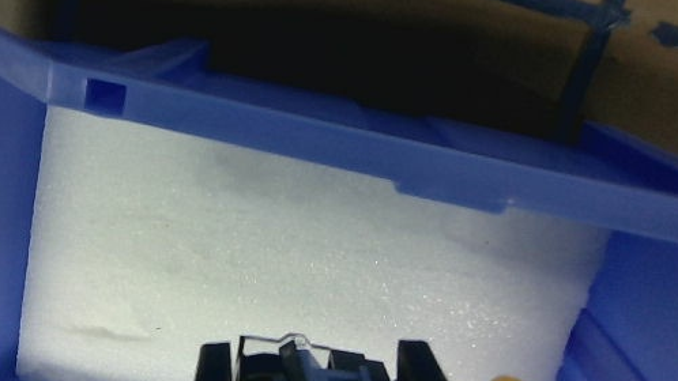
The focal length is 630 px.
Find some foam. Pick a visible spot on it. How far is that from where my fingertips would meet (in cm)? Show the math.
Where the fingertips would meet: pixel (312, 380), depth ≈ 16.0 cm
Foam: pixel (176, 241), depth ≈ 29.6 cm
Ahead = object depth - fingertip depth = 29.6 - 16.0 = 13.6 cm
Right of the fingertips ≈ -5.4 cm
Down from the fingertips ≈ -1.6 cm
Total distance = sqrt(ahead^2 + right^2 + down^2) = sqrt(13.6^2 + (-5.4)^2 + (-1.6)^2) = 14.7 cm
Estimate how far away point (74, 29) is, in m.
0.299
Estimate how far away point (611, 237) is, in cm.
28.1
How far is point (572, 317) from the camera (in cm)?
29.2
